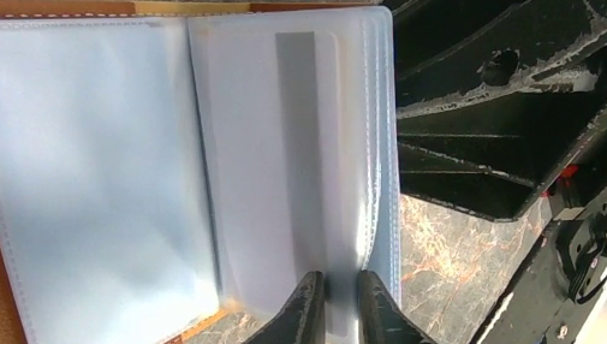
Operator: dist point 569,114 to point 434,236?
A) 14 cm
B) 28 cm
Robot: A)
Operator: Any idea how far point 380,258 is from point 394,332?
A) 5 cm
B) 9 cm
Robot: A)
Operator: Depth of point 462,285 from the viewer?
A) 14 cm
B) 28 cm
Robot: B)
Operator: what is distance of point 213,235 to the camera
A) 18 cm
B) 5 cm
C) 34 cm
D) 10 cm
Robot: A)
